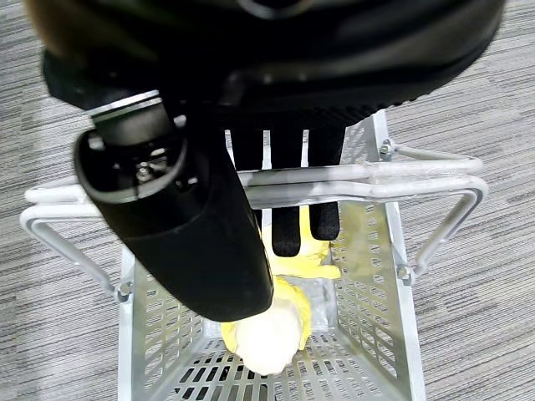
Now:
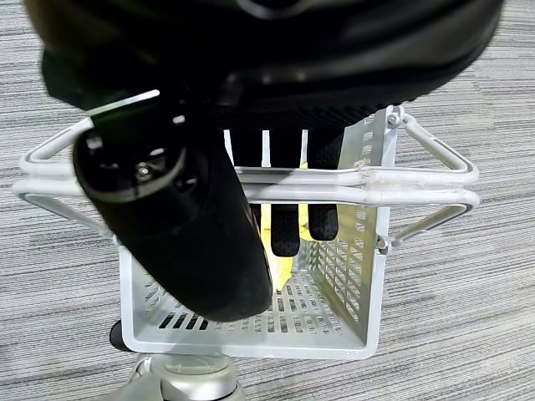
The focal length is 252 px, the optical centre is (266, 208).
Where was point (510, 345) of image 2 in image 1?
out of view
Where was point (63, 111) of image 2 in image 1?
hidden
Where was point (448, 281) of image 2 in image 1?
[508, 286]
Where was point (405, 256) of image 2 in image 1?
[456, 266]
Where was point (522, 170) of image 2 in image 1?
out of view
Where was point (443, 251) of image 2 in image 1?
[496, 254]
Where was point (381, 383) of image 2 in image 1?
out of view
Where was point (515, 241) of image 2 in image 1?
out of view
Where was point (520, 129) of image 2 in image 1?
out of view
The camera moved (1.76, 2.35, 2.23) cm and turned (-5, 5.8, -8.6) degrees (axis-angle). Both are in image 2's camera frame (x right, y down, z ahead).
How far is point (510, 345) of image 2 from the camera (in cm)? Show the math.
Match in image 1: out of view, so can't triangulate
Depth by eye ≈ 62.5 cm
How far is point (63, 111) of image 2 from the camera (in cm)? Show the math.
Match in image 1: hidden, so can't triangulate
Depth by eye ≈ 63.7 cm
